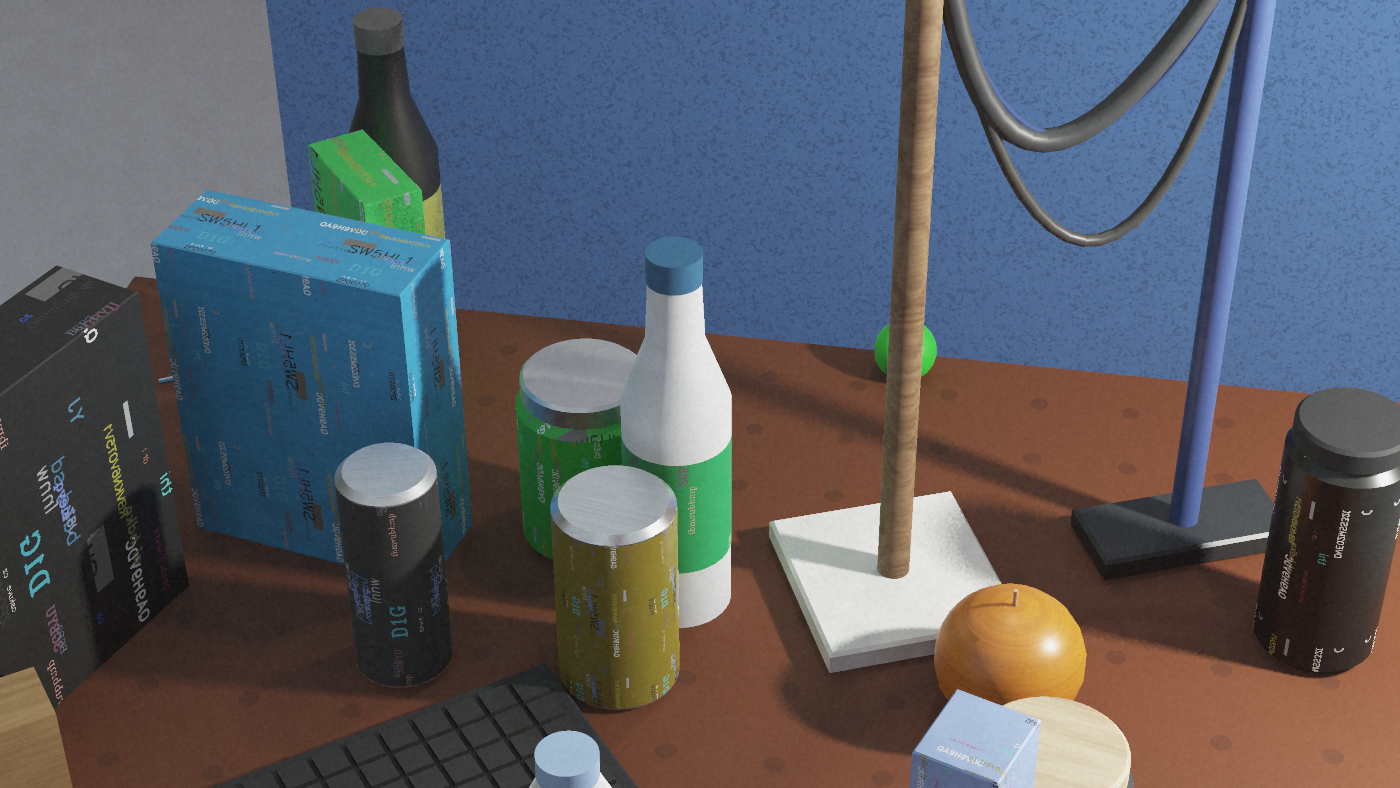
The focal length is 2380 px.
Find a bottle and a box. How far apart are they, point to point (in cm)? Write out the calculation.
Bottle: at (683, 424), depth ≈ 125.4 cm
Box: at (306, 363), depth ≈ 130.1 cm
Difference in the image plane ≈ 20.9 cm
Depth difference = 130.1 − 125.4 = 4.7 cm
Straight-line distance = √(difference in the image plane² + depth difference²) = √(20.9² + 4.7²) = 21.4 cm
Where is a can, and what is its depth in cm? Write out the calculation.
Position in the image: (616, 586)
Opposite edges: (611, 466), (624, 709)
Span in the image = √((624 − 611)² + (709 − 466)²) = 243 px
Physical span ≈ 13.3 cm
Distance = focal length × physical span / span in the image = 2380 × 13.3 / 243 = 130.3 cm
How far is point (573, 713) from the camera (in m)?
1.260
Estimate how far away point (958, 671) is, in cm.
123.4
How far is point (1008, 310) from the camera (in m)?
1.907
